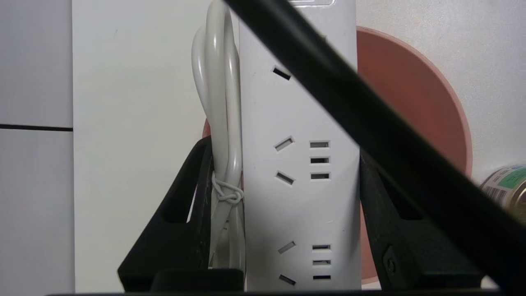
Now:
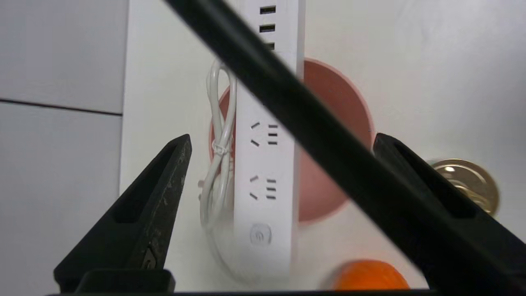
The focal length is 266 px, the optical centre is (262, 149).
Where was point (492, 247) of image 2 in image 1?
on the gripper
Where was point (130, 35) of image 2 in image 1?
[78, 23]
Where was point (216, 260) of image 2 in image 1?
out of view
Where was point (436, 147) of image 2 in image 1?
[515, 150]
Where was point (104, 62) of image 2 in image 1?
[41, 58]
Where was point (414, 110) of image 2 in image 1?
[479, 102]
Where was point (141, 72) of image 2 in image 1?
[97, 71]
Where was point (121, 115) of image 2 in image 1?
[70, 130]
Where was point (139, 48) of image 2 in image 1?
[92, 40]
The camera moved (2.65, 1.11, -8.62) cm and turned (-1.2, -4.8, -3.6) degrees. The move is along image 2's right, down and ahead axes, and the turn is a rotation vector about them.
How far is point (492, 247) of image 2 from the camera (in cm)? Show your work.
Same point in image 1: it moves with the camera, so can't triangulate
Estimated depth: about 6.5 cm
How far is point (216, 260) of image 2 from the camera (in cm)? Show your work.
Same point in image 1: out of view, so can't triangulate
Estimated depth: about 34.8 cm
